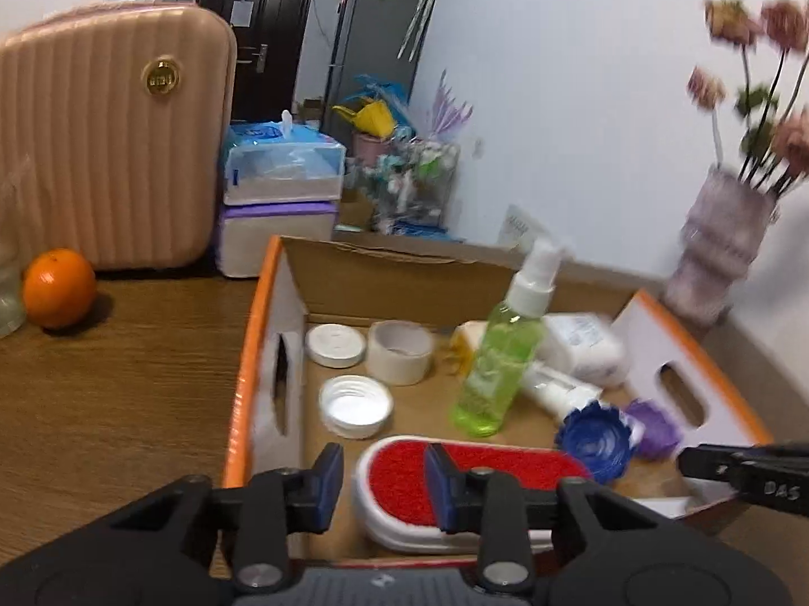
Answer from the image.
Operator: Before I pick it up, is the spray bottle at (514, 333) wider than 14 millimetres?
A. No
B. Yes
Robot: B
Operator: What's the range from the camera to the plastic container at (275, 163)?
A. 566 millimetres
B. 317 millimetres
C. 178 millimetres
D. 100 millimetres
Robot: B
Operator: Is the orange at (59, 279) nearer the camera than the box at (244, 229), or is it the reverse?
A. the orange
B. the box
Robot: A
